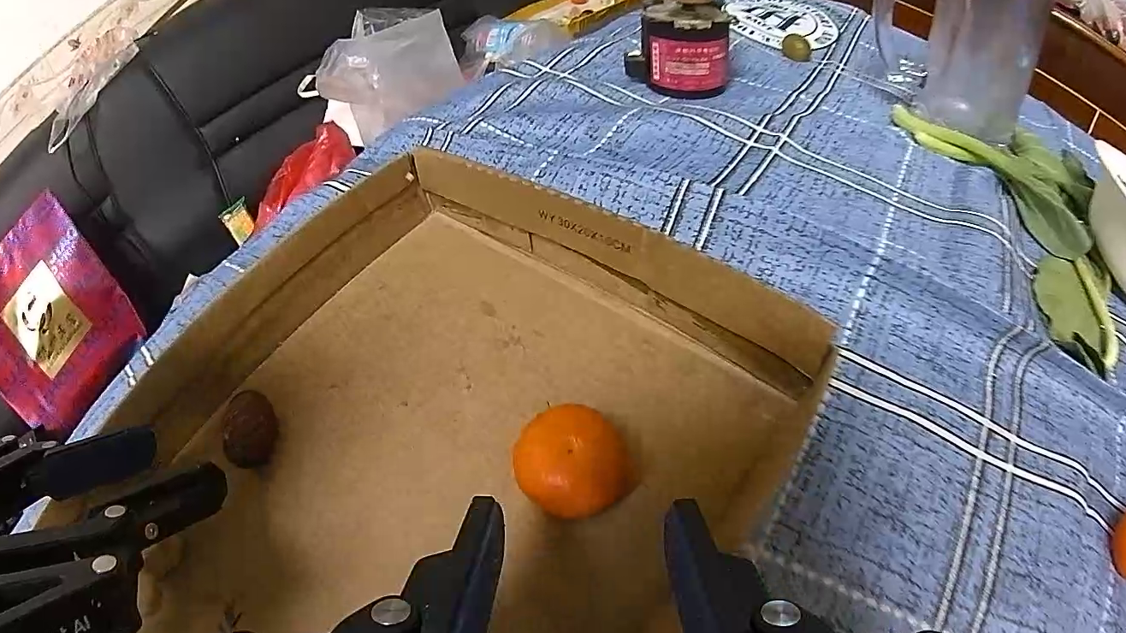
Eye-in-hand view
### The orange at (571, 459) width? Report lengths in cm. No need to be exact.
Around 3 centimetres, I'd say.

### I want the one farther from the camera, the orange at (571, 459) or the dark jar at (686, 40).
Probably the dark jar.

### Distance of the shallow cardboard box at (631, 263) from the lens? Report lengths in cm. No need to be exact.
19 centimetres from the camera.

